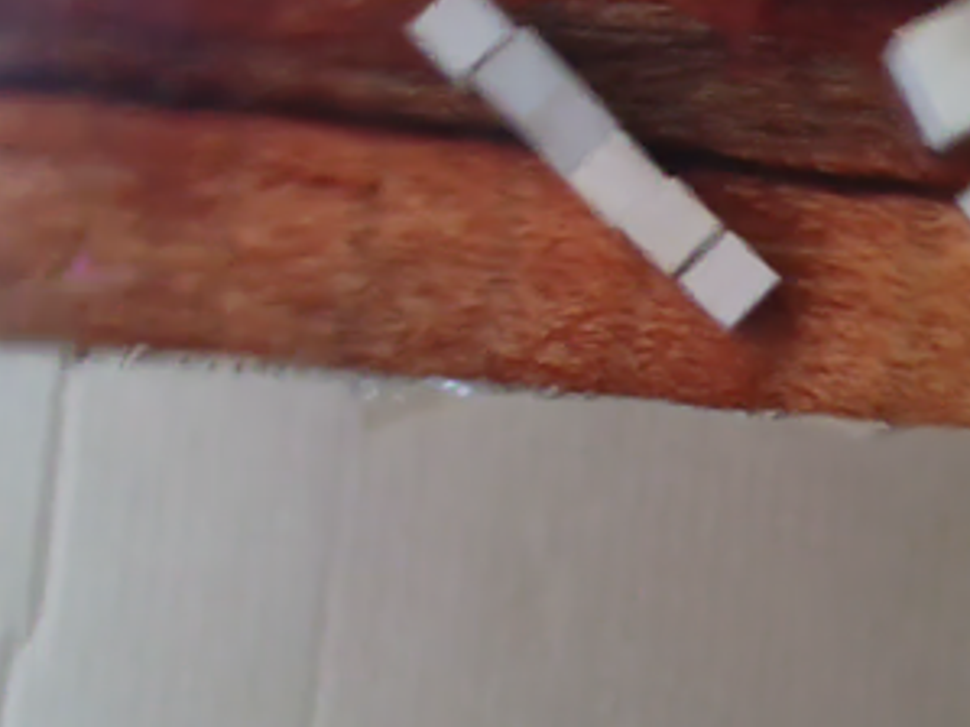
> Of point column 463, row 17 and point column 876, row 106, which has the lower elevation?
Point column 876, row 106
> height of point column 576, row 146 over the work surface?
Approx. 16 mm
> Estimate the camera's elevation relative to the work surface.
Approx. 424 mm
